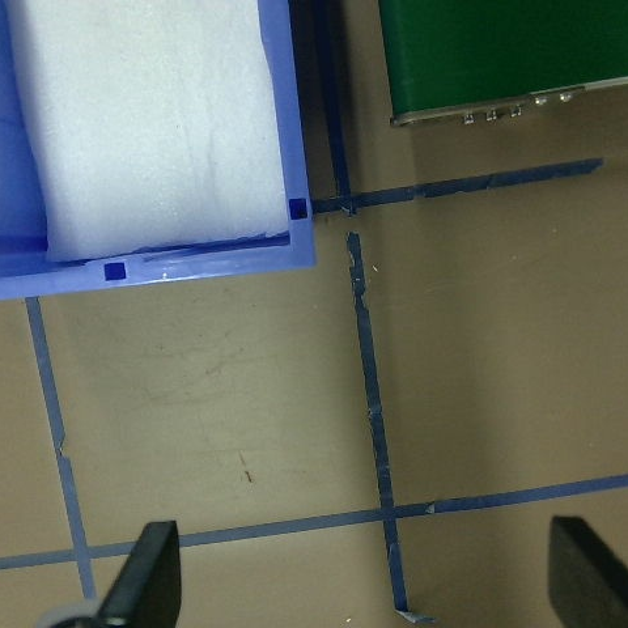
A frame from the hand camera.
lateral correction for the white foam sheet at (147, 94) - Left: 5 inches.
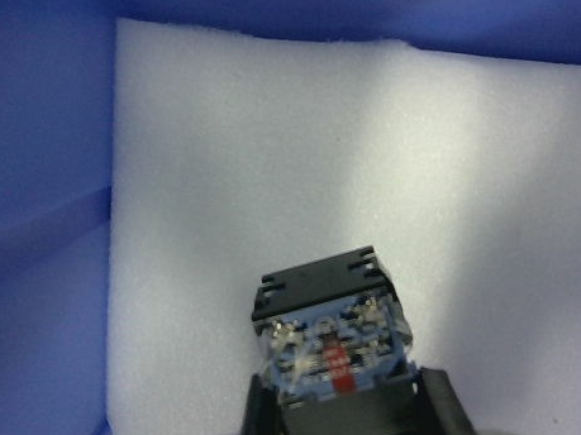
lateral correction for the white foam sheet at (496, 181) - Right: 2 inches.
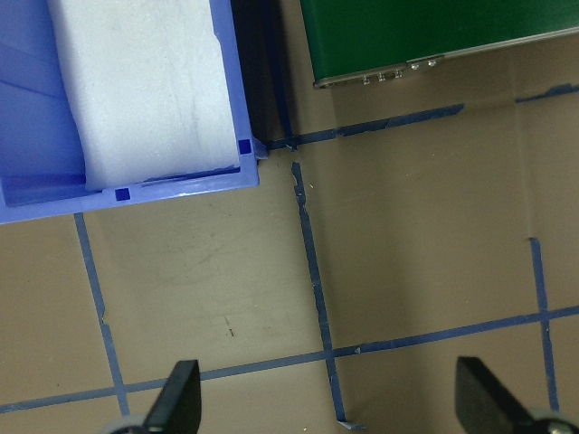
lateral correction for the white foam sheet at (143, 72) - Left: 6 inches.
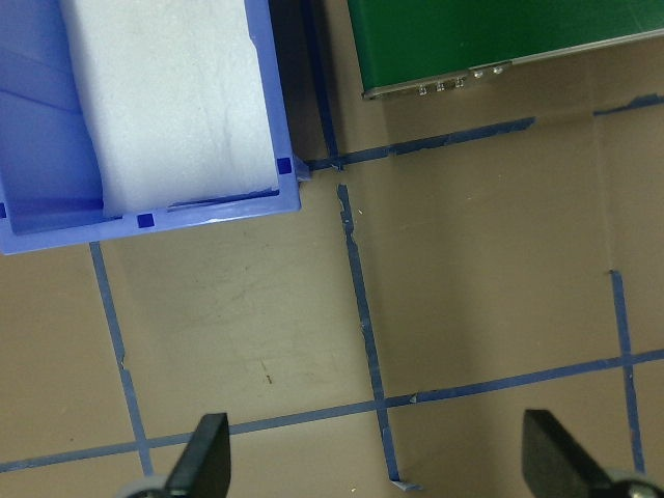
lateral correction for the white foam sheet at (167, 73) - Left: 6 inches.
